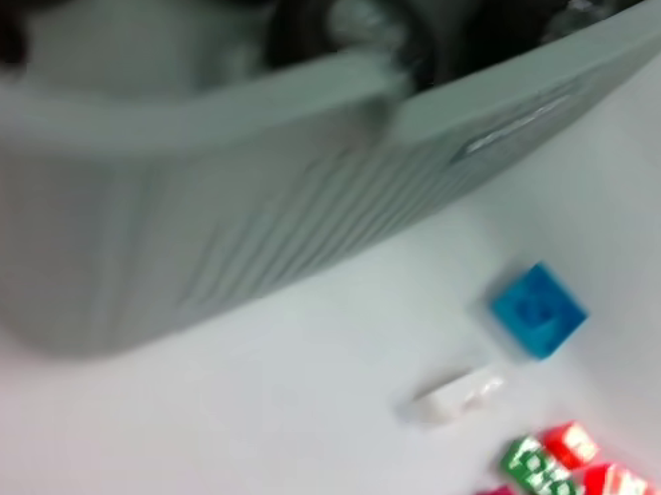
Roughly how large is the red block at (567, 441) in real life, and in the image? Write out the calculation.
Actual size ≈ 1.9 cm
Opposite edges: (554, 428), (589, 463)
Size in the image = sqrt((589 - 554)^2 + (463 - 428)^2) = 49 px
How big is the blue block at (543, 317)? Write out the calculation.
Actual size ≈ 3.1 cm
Opposite edges: (514, 284), (564, 340)
Size in the image = sqrt((564 - 514)^2 + (340 - 284)^2) = 75 px
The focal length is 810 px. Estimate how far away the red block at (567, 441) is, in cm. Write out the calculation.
Depth = focal length * actual size / size in the image = 810 * 1.9 / 49 = 31.4 cm
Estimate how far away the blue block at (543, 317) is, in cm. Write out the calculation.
Depth = focal length * actual size / size in the image = 810 * 3.1 / 75 = 33.5 cm
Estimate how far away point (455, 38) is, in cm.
39.5
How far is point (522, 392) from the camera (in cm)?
34.6
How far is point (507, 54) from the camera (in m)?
0.373
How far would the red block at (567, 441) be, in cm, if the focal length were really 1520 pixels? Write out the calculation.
Depth = focal length * actual size / size in the image = 1520 * 1.9 / 49 = 58.9 cm
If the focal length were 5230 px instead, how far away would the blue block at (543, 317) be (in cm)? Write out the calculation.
Depth = focal length * actual size / size in the image = 5230 * 3.1 / 75 = 216.2 cm
